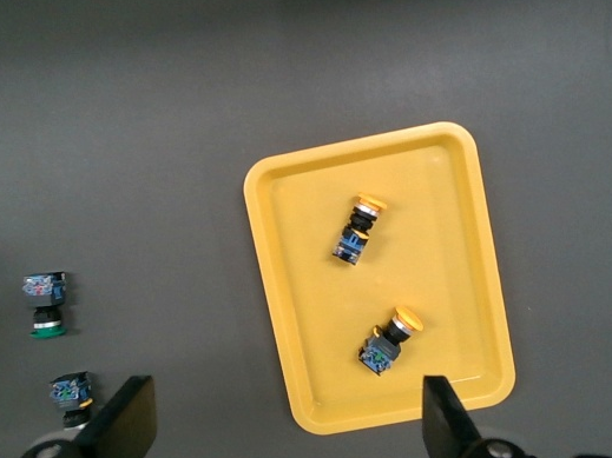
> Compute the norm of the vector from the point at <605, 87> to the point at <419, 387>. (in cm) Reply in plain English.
The vector from the point at <605, 87> to the point at <419, 387> has a length of 41.2 centimeters.
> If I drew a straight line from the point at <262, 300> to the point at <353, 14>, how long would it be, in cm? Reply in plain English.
The actual distance between the point at <262, 300> and the point at <353, 14> is close to 35.5 centimeters.
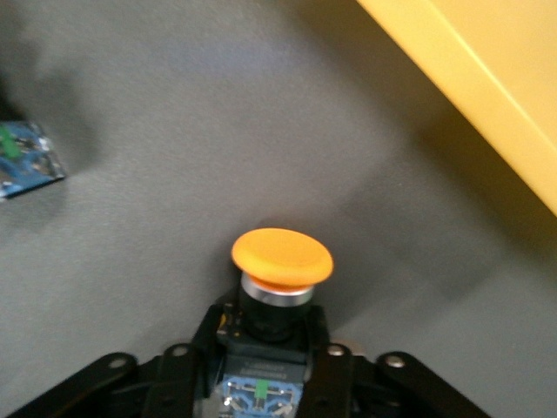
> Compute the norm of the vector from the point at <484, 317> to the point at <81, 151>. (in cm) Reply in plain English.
The vector from the point at <484, 317> to the point at <81, 151> has a length of 20.3 centimeters.
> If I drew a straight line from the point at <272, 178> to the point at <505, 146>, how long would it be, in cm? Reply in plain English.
The actual distance between the point at <272, 178> and the point at <505, 146> is close to 8.5 centimeters.
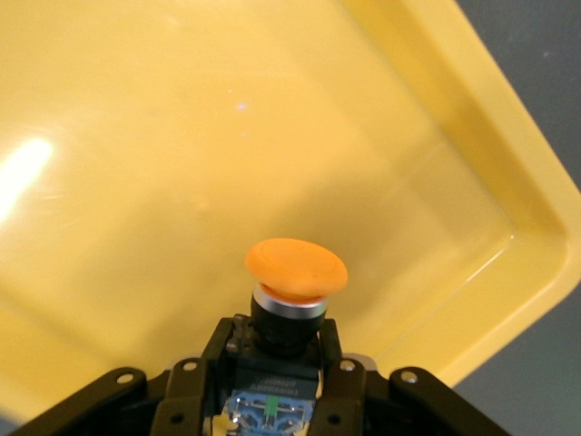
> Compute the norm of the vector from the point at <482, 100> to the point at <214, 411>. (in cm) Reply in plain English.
The vector from the point at <482, 100> to the point at <214, 411> has a length of 16.1 centimeters.
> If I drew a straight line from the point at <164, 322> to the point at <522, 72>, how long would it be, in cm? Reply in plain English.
The actual distance between the point at <164, 322> and the point at <522, 72> is close to 22.5 centimeters.
